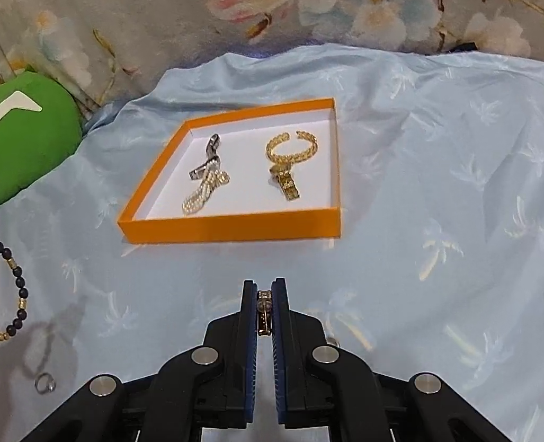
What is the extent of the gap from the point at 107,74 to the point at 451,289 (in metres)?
0.662

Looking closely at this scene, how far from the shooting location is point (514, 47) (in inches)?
14.74

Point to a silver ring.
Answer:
(45, 383)

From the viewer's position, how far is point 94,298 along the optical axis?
264 mm

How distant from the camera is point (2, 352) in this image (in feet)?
0.732

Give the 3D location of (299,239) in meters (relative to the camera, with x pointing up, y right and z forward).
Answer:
(-0.015, 0.022, 0.269)

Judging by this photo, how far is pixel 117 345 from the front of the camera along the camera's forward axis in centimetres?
22.2

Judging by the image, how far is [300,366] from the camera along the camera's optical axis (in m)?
0.079

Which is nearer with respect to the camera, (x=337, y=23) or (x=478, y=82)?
(x=478, y=82)

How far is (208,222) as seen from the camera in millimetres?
270

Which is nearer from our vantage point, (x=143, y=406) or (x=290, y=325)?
(x=143, y=406)

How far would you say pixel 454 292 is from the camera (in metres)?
0.198

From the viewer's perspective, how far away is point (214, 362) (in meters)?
0.077

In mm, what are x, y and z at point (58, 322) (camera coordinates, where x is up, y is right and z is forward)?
(-96, -196, 247)

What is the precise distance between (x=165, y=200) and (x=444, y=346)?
308mm

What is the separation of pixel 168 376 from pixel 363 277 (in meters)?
0.182

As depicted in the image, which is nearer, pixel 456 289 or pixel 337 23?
pixel 456 289

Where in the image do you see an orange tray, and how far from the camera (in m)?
[229,229], 0.273 m

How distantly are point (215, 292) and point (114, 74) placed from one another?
0.526m
